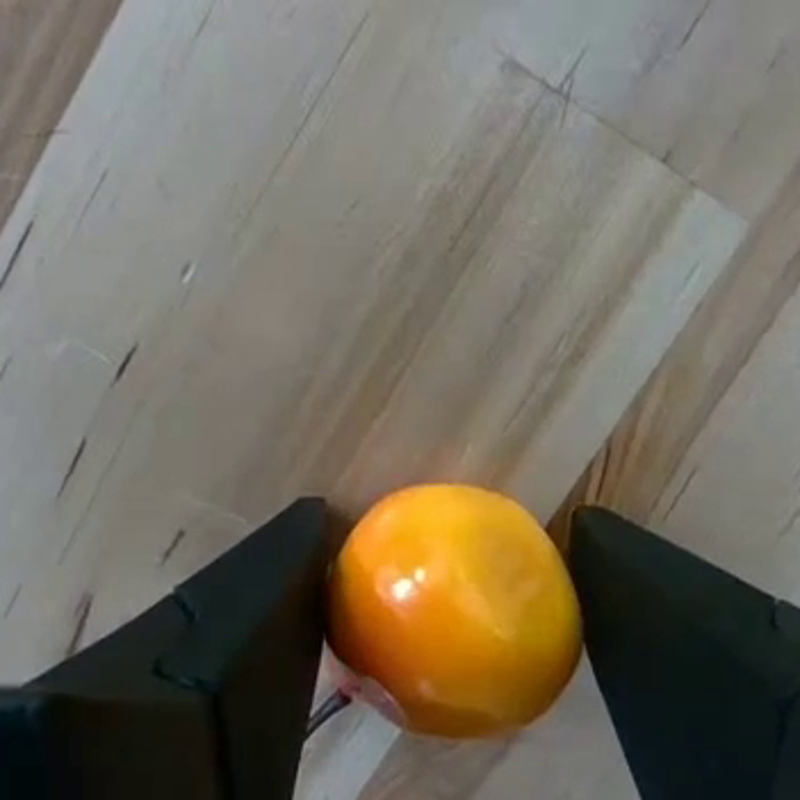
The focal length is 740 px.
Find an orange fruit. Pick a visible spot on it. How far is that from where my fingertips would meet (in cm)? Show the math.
Where the fingertips would meet: pixel (447, 545), depth ≈ 11.0 cm
Orange fruit: pixel (452, 593), depth ≈ 7.7 cm
Forward = object depth - fingertip depth = 7.7 - 11.0 = -3.3 cm
Right of the fingertips ≈ -0.3 cm
Down from the fingertips ≈ -0.1 cm
Straight-line distance = √(forward² + right² + down²) = √((-3.3)² + (-0.3)² + (-0.1)²) = 3.3 cm
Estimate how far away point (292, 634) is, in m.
0.08
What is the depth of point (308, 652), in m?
0.09
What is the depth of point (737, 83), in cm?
8.3
